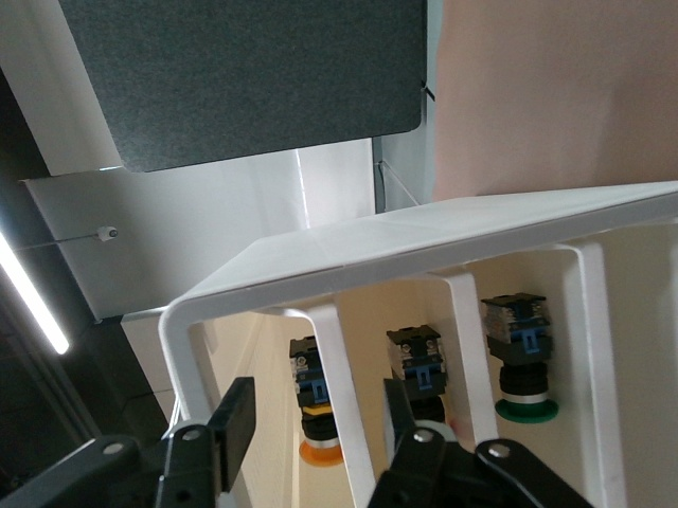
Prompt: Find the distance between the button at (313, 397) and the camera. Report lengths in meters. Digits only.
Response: 0.250

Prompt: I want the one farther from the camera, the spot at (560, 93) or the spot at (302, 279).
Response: spot at (560, 93)

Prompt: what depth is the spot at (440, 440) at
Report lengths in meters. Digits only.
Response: 0.115

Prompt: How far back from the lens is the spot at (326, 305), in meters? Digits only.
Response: 0.181

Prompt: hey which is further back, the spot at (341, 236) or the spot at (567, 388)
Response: spot at (341, 236)

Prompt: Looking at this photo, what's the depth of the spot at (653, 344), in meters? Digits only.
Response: 0.253

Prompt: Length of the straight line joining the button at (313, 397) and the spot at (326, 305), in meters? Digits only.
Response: 0.094

